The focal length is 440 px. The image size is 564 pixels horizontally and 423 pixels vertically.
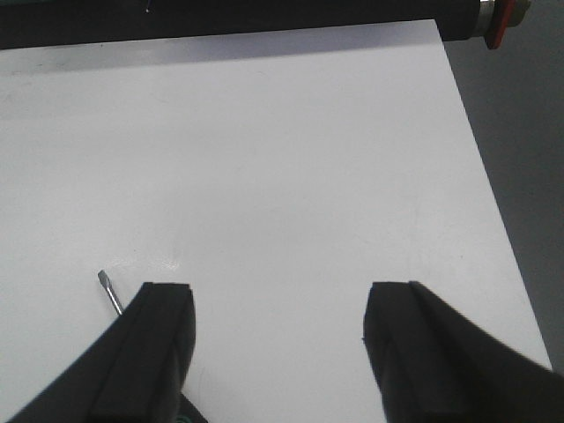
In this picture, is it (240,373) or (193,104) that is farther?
(193,104)

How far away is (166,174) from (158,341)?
38.9 cm

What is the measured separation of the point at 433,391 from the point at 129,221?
39.2cm

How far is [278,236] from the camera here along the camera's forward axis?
398 millimetres

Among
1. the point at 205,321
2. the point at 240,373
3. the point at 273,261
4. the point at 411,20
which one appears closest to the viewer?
the point at 240,373

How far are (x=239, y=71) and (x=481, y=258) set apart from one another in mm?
359

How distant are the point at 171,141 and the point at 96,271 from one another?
16.7 cm

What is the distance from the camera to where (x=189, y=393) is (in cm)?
32.1

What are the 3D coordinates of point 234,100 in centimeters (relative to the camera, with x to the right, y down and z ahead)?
(-5.5, -11.5, 52.4)

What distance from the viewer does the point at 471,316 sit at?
334 mm

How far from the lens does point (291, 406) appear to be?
30.8 centimetres

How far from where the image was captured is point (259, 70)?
0.554 metres

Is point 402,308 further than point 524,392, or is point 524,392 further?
point 402,308

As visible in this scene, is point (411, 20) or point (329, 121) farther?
point (411, 20)

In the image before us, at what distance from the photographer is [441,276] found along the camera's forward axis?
0.358 meters

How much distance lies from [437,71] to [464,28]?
0.406ft

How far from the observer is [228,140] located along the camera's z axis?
0.484 metres

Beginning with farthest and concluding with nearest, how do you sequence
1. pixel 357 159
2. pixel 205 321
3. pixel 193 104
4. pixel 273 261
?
pixel 193 104 > pixel 357 159 > pixel 273 261 > pixel 205 321

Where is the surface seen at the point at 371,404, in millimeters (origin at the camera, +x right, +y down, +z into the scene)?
(62, 143, 304)

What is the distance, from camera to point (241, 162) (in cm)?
46.1

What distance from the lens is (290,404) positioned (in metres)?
0.309

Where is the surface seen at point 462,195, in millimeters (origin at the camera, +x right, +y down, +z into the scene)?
(166, -2, 406)

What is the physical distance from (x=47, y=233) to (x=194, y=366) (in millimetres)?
209
